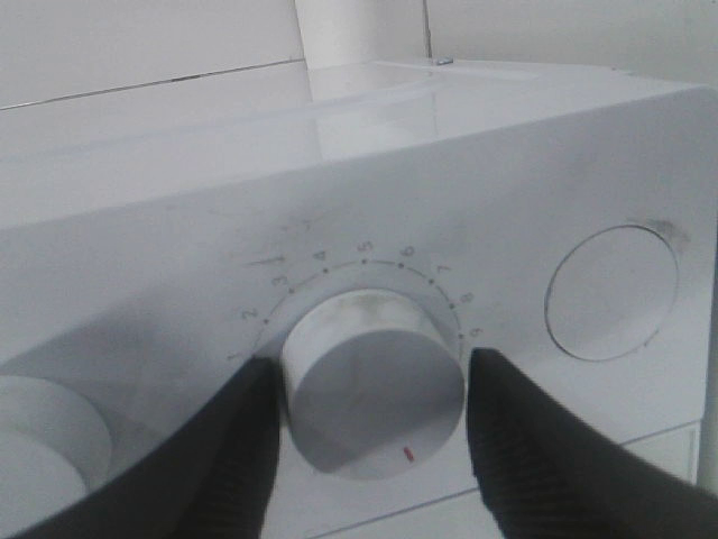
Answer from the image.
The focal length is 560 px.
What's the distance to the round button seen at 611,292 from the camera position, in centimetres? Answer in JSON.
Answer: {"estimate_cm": 13.4}
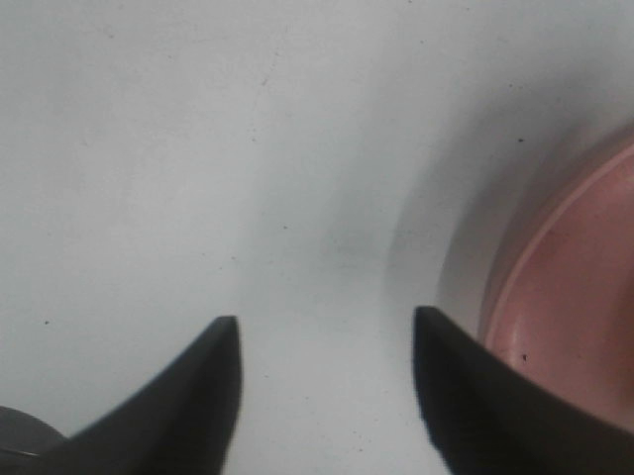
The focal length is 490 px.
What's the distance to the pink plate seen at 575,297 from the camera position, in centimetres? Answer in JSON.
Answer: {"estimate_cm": 20.2}
